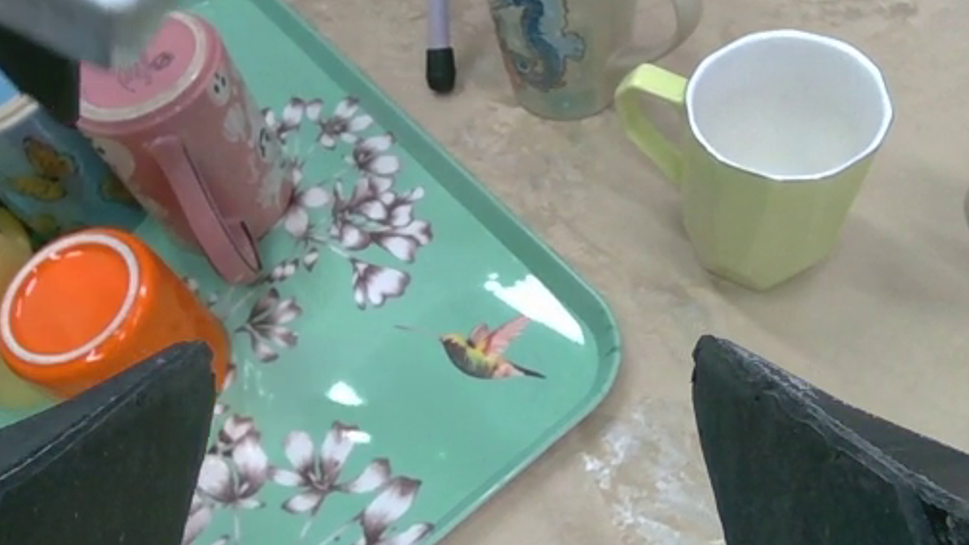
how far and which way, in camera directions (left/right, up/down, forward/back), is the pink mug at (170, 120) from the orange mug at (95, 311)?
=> 1.1 inches right, 3.6 inches up, 0.9 inches forward
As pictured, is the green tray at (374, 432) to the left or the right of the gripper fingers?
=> left
